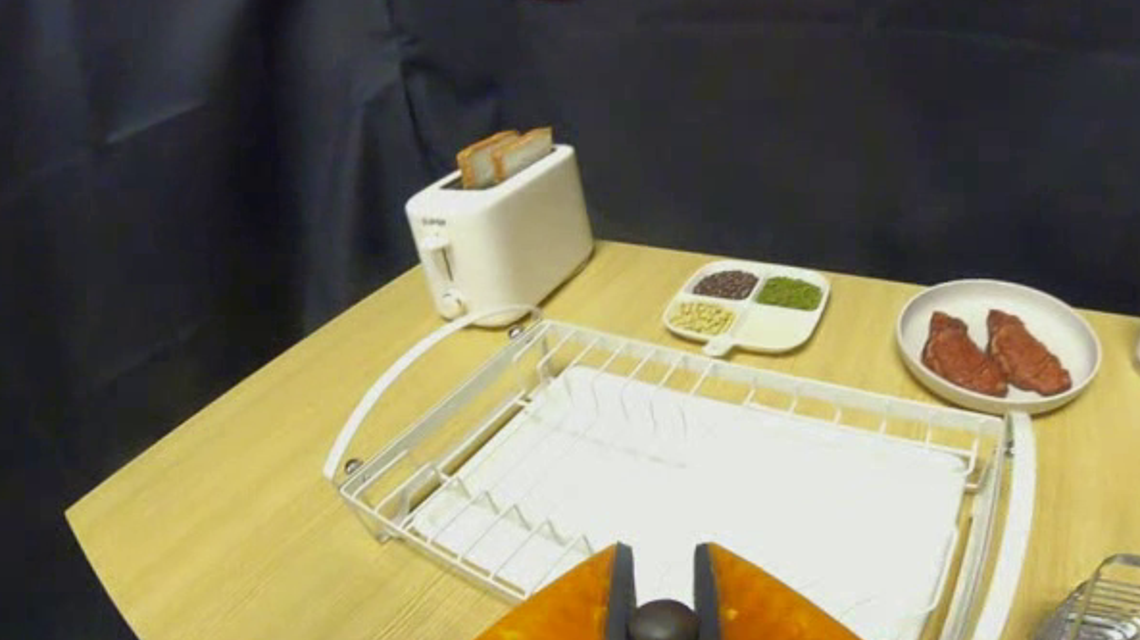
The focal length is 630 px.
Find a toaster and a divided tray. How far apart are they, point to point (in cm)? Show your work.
Toaster: pixel (500, 237), depth ≈ 57.4 cm
Divided tray: pixel (750, 310), depth ≈ 59.5 cm
Gap in the image plane ≈ 24.8 cm
Depth gap = 59.5 − 57.4 = 2.1 cm
Straight-line distance = √(gap in the image plane² + depth gap²) = √(24.8² + 2.1²) = 24.9 cm
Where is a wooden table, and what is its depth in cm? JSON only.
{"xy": [235, 560], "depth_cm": 34.4}
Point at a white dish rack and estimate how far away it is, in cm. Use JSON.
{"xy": [485, 423], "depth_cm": 46.6}
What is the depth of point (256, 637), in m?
0.285
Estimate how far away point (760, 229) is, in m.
0.806
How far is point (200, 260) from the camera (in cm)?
77.8
